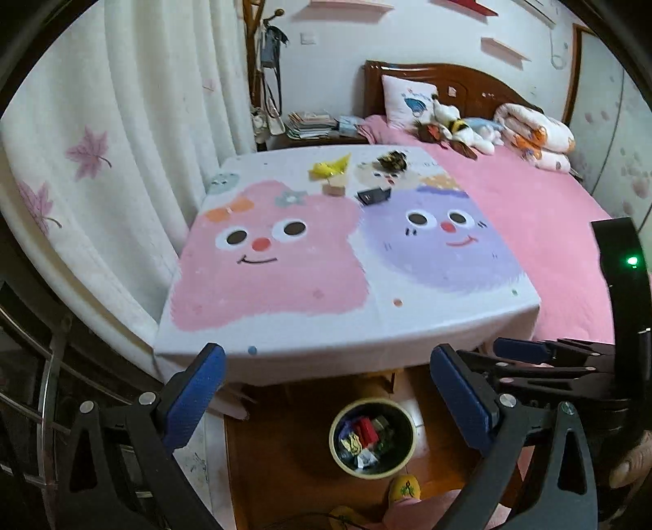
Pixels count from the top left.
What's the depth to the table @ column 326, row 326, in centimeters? Maybe 33.4 centimeters.
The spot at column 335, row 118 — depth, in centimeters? It's about 130.3 centimeters away.
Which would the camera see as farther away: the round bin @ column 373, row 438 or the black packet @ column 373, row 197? Farther: the round bin
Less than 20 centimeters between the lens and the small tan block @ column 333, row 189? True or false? False
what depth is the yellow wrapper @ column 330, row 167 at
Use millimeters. It's about 581 millimeters away.
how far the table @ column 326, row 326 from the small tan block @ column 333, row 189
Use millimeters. I get 317 millimeters.
